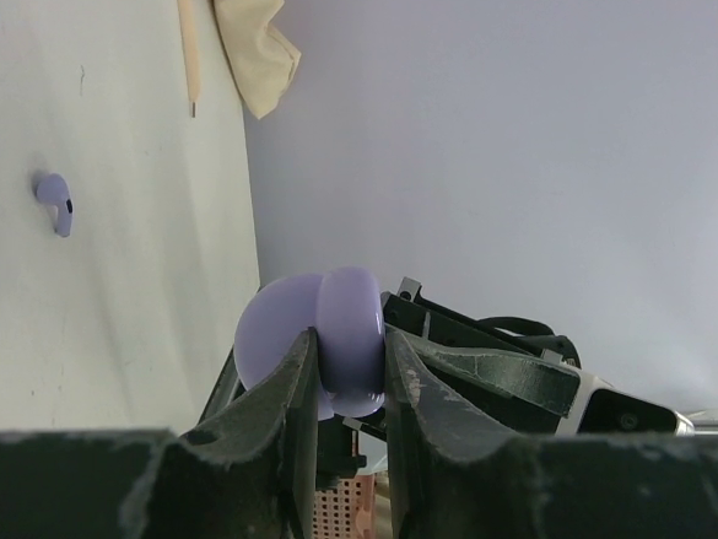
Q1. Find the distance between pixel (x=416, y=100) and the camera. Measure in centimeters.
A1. Around 67.2 cm.

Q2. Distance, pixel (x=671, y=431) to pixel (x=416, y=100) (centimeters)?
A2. They're about 55.9 cm apart.

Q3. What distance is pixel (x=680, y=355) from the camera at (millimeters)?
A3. Close to 825 mm.

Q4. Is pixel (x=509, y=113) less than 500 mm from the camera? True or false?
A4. False

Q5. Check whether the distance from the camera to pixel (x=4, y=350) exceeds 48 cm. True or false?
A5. False

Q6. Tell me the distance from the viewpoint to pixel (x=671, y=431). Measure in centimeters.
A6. I'd estimate 21.0 cm.

